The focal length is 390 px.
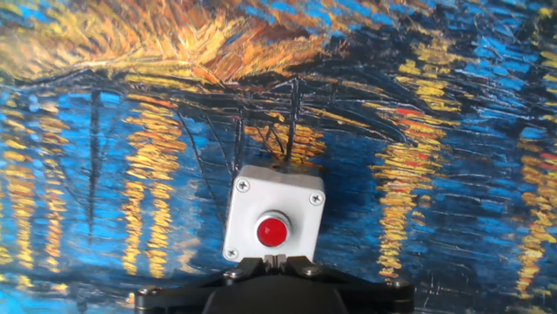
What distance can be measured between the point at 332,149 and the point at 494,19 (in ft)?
0.614

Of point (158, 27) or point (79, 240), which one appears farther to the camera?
point (79, 240)

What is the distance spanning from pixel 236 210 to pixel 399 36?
217 millimetres

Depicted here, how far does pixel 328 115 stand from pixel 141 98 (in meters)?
0.185

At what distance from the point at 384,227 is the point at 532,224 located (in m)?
0.146

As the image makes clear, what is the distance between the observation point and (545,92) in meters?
0.367

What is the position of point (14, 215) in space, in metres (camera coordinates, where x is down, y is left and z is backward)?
(0.067, 0.287, -0.424)

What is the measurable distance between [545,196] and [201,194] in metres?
0.343

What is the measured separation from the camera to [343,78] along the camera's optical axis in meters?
0.375

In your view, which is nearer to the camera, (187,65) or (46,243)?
(187,65)

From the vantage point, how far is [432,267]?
41.1 cm

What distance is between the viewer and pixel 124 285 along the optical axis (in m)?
0.434

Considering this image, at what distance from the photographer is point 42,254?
0.432 meters

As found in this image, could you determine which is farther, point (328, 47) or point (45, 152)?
point (45, 152)

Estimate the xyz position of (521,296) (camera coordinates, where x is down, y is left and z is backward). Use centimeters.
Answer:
(14.9, -25.1, -41.2)

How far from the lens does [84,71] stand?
387 millimetres

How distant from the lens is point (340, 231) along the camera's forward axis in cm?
40.7

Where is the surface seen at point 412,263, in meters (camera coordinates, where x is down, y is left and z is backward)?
(0.115, -0.137, -0.411)

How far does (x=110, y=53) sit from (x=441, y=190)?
0.350m

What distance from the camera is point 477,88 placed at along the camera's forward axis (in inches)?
14.57

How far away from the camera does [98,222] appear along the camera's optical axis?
16.56 inches
